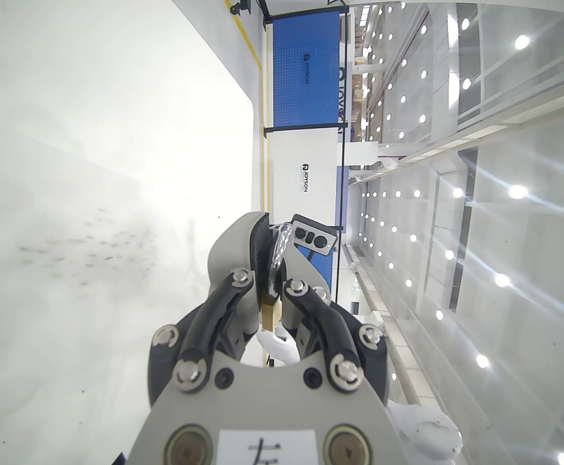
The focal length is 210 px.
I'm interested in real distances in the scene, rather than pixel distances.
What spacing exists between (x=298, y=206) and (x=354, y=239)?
4511mm

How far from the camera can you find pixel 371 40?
16.009 ft

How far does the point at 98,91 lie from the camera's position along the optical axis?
0.617ft

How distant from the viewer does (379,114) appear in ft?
19.01

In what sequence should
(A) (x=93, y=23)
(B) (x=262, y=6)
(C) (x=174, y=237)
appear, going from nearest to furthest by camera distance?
(A) (x=93, y=23)
(C) (x=174, y=237)
(B) (x=262, y=6)

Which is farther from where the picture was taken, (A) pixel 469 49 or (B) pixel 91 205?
(A) pixel 469 49

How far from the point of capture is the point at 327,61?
260.5 cm

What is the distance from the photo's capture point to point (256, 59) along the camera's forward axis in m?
2.48

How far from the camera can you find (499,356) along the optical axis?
2.99 m

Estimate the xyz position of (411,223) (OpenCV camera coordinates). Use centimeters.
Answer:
(346.3, -21.3, 522.2)

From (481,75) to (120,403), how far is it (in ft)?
17.43

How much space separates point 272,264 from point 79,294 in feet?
0.66

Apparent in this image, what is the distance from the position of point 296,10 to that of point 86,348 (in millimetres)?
3810

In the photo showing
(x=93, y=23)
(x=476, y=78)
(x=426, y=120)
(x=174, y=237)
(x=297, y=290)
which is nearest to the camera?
(x=297, y=290)

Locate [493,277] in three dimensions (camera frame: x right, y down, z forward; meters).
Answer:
(3.574, 0.733, 3.206)

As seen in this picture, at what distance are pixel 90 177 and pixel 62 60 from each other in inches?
3.86

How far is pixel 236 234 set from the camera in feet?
0.35

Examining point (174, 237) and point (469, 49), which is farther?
point (469, 49)

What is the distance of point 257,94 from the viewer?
261.9 centimetres

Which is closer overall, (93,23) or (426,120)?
(93,23)

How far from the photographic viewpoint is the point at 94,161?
7.56 inches

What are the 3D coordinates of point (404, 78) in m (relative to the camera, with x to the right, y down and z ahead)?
(3.116, -3.675, 4.785)

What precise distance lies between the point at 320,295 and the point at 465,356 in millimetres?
5442
